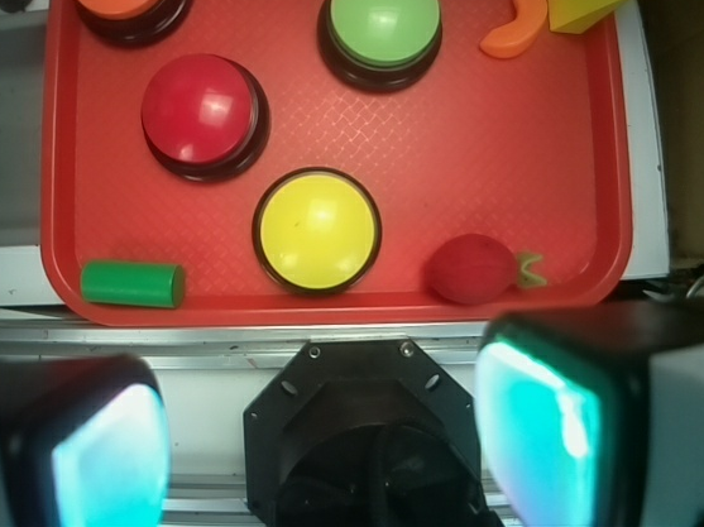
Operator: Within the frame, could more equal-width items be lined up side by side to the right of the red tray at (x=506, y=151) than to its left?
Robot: no
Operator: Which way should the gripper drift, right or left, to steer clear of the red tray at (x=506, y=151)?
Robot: left
